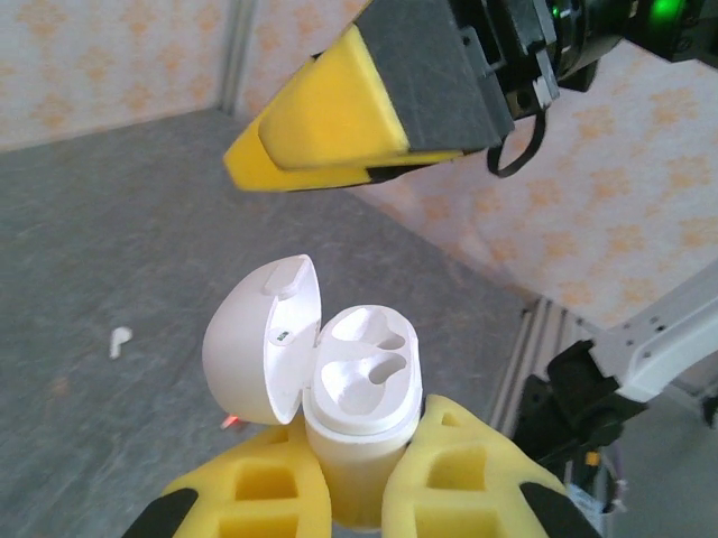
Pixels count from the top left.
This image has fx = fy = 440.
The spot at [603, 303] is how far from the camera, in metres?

It's about 0.743 metres away.

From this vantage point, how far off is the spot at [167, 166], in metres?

About 0.683 metres from the camera.

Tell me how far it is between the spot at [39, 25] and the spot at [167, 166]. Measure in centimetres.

About 22.4 centimetres apart.

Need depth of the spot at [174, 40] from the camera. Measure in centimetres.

Roughly 73.2 centimetres from the viewpoint.

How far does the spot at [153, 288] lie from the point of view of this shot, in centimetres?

Roughly 50.3 centimetres.

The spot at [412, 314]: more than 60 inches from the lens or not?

Nope.

